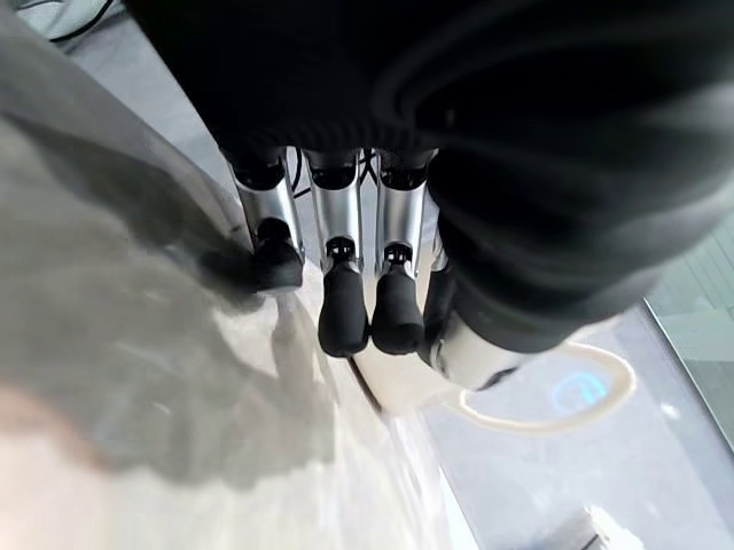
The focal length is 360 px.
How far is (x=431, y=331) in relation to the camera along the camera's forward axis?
122mm

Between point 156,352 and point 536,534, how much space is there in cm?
51.6

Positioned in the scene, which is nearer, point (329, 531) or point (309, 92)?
point (309, 92)

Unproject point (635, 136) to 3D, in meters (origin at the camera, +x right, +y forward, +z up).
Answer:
(0.033, 0.045, 0.020)

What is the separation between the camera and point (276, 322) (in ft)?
0.412

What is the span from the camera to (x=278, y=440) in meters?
0.090

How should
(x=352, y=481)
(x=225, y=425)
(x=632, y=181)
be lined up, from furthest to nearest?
(x=352, y=481), (x=225, y=425), (x=632, y=181)

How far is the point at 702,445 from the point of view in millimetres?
436

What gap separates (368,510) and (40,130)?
130 mm

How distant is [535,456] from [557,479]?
0.122ft

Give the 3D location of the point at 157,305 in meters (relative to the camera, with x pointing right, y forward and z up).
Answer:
(-0.043, 0.072, -0.002)

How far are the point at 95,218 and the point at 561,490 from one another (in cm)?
54.1

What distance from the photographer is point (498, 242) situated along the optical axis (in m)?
0.065

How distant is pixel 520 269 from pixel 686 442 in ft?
1.790

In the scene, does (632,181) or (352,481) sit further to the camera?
(352,481)

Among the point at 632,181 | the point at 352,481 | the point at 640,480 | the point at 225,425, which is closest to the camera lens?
the point at 632,181

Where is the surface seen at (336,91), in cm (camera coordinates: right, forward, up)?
(-0.7, 6.3, 3.6)

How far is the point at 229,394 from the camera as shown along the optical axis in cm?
8.0

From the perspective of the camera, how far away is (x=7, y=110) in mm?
58

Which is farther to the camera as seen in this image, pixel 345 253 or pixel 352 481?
pixel 345 253

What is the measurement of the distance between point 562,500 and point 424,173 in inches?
19.20

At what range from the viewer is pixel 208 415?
0.232 feet

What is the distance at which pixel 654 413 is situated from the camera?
0.447 meters
